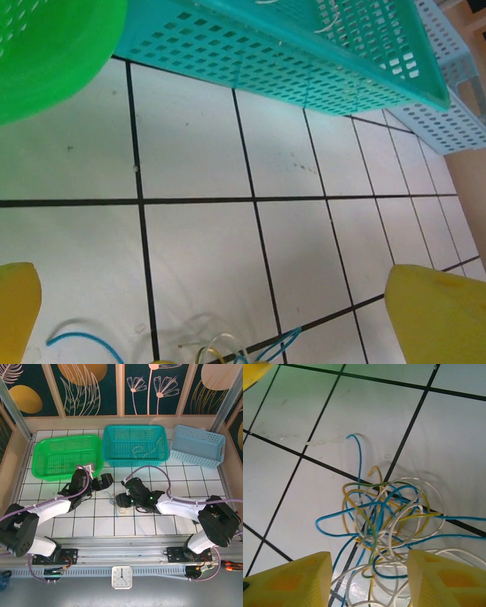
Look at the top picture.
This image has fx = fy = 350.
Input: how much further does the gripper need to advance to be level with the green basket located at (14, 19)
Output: Approximately 10.2 centimetres
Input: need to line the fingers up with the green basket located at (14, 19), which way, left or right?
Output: Left
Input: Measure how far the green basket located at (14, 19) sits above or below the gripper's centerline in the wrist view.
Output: 5.7 centimetres up
